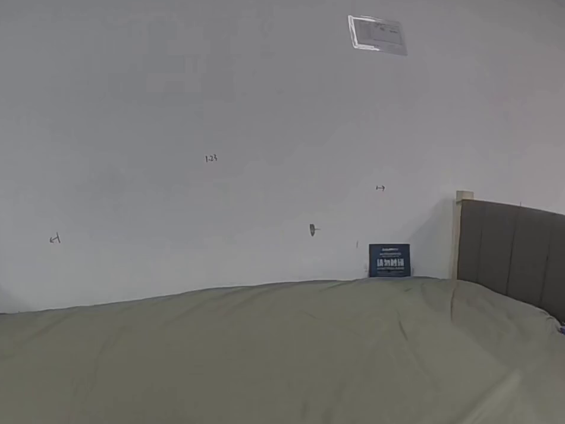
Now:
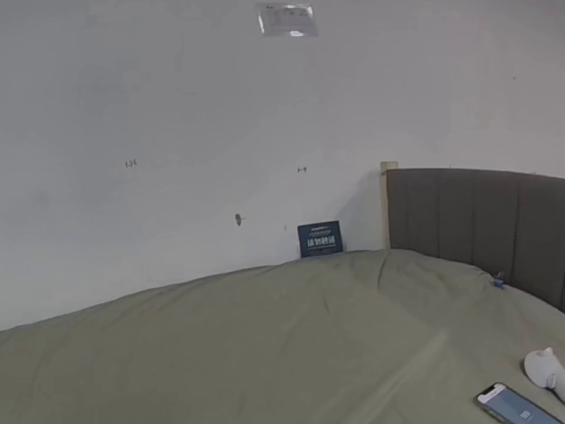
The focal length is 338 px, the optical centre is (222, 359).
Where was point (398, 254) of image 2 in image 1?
[466, 286]
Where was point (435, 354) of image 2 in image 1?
[508, 394]
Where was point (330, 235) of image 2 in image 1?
[400, 258]
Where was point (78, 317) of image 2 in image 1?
[140, 306]
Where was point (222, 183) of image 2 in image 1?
[300, 191]
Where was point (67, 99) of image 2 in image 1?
[151, 86]
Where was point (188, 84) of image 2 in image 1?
[276, 87]
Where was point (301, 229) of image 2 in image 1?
[373, 248]
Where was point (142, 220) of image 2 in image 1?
[216, 217]
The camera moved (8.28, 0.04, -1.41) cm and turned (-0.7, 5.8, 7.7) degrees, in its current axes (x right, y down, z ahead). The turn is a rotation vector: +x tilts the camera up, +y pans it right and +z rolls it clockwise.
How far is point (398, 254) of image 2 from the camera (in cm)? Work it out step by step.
Same point in image 1: (466, 286)
Lens distortion: too large to triangulate
Estimated depth ≈ 100.2 cm
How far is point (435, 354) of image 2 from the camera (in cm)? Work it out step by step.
Same point in image 1: (508, 394)
Lens distortion: too large to triangulate
Estimated depth ≈ 49.1 cm
